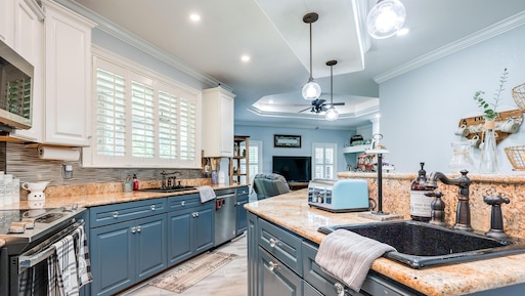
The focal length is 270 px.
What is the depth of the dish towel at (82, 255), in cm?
171.0
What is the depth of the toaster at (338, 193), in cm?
166.3
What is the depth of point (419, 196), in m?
1.293
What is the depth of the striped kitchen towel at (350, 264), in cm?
87.2
